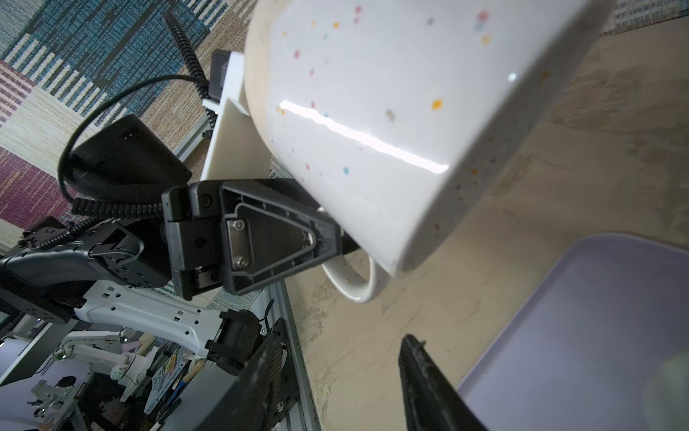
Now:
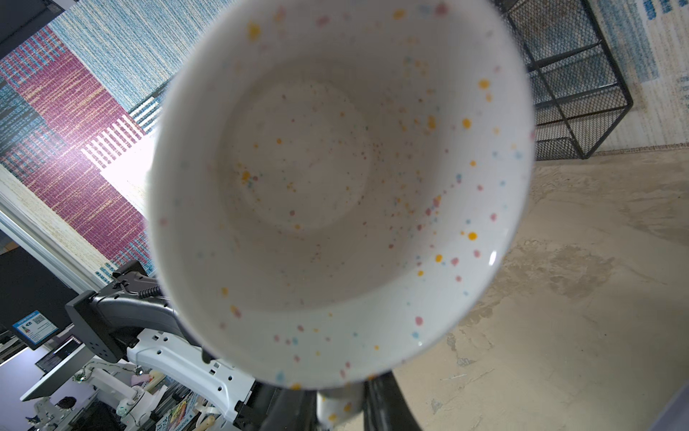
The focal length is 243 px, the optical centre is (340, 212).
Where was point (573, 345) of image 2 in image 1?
[493, 235]
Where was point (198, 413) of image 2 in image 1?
[188, 361]
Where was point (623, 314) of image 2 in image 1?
[533, 201]
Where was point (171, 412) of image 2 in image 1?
[164, 366]
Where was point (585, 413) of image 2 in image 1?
[495, 286]
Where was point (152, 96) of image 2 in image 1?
[26, 32]
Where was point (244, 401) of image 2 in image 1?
[214, 339]
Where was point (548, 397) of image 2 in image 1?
[470, 281]
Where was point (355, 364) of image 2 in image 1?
moved
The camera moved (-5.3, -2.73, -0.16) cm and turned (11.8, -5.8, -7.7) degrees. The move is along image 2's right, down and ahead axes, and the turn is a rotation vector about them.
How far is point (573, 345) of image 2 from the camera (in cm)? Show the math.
In image 1: (493, 235)
Lens distortion: small, but non-square pixels can throw off triangulation
Depth by eye: about 29.0 cm
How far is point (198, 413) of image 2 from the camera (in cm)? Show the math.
In image 1: (188, 361)
Lens distortion: small, but non-square pixels can throw off triangulation
Depth by eye: about 75.5 cm
